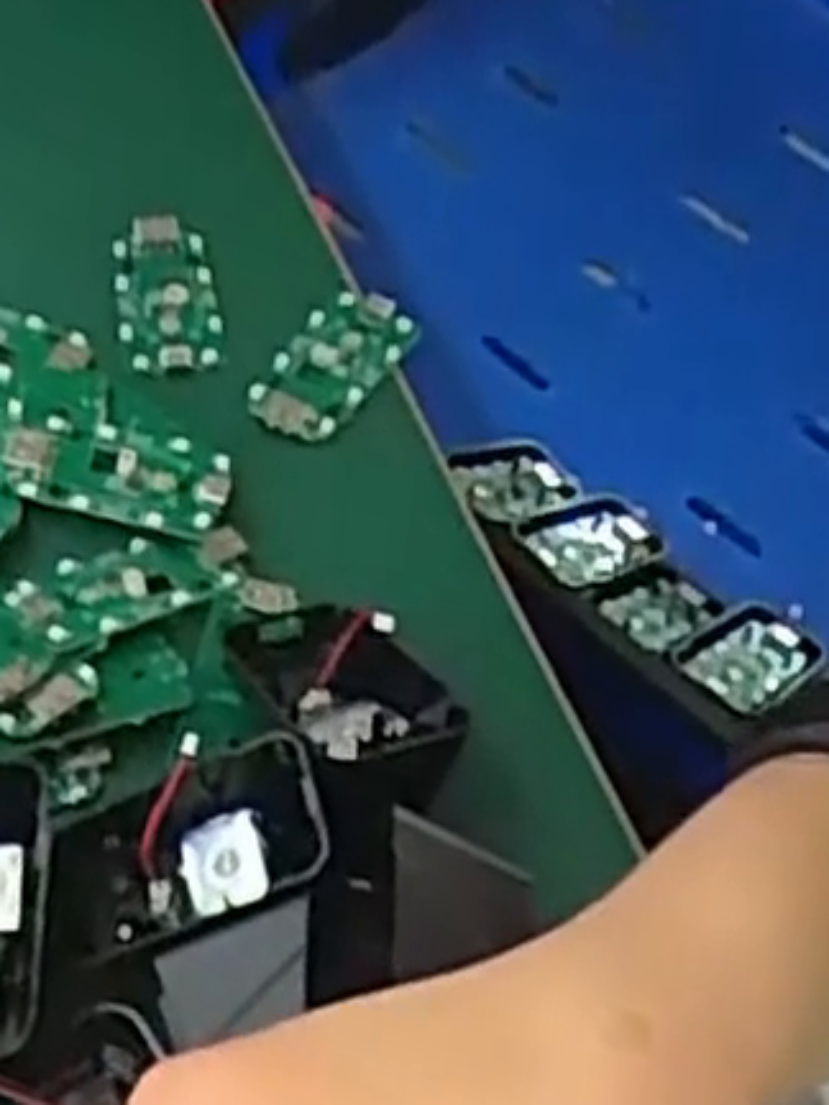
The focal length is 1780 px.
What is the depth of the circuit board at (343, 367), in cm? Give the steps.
Endpoints: (391, 298), (270, 432)
True span ≈ 5.6 cm
Span in pixels = √((391 - 270)² + (432 - 298)²) = 181 px
Distance = focal length × true span / span in pixels = 1780 × 5.6 / 181 = 55.1 cm
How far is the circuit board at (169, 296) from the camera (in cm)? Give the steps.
Endpoints: (162, 213), (176, 377)
True span ≈ 5.2 cm
Span in pixels = √((176 - 162)² + (377 - 213)²) = 165 px
Distance = focal length × true span / span in pixels = 1780 × 5.2 / 165 = 56.1 cm
